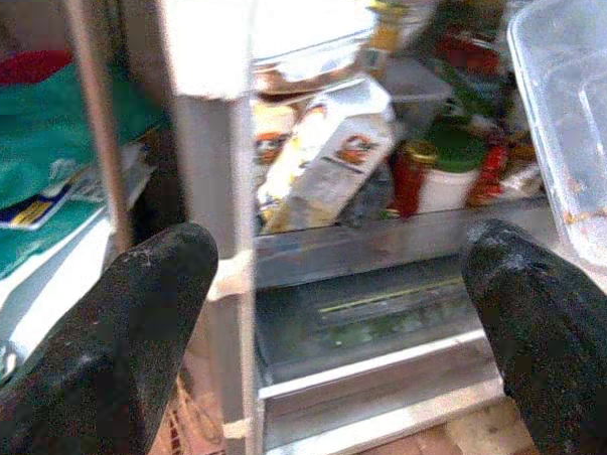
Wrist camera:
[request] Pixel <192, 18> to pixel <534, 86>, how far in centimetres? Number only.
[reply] 18.0
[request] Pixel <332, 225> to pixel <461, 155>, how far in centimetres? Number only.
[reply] 17.2
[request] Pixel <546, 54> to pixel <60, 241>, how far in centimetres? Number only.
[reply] 43.5
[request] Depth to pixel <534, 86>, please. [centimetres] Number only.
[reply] 21.8
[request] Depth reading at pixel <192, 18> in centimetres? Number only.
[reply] 15.1
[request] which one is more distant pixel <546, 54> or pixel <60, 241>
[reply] pixel <60, 241>
